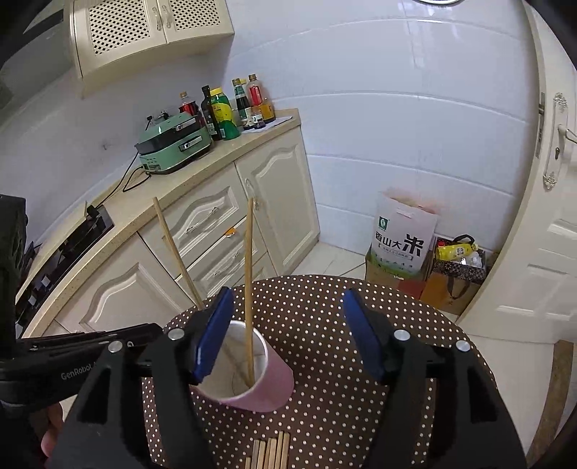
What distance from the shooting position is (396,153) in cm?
73.8

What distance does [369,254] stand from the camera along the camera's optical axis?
38.82 inches

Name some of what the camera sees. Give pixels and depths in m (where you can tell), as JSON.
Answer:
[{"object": "round polka-dot table", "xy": [324, 325], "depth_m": 0.279}, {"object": "pink cup", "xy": [252, 375]}]

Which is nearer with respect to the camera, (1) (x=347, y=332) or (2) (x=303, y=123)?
(1) (x=347, y=332)

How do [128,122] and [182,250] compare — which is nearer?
[182,250]

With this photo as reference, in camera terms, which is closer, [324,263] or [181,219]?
[181,219]

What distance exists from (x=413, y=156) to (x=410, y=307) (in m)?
0.66

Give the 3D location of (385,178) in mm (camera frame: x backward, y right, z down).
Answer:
(-838, 404, -238)

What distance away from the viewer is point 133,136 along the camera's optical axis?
811 mm

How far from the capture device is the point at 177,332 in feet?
0.24

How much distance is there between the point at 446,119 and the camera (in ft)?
1.73

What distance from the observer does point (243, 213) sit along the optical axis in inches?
32.46

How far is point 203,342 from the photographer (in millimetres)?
71

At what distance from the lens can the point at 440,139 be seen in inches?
23.14

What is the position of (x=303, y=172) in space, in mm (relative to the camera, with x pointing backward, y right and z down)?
(-1049, 75, -307)

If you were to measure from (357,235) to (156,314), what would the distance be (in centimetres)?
100.2

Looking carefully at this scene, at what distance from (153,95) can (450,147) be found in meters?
1.33

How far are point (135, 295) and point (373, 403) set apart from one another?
666 millimetres
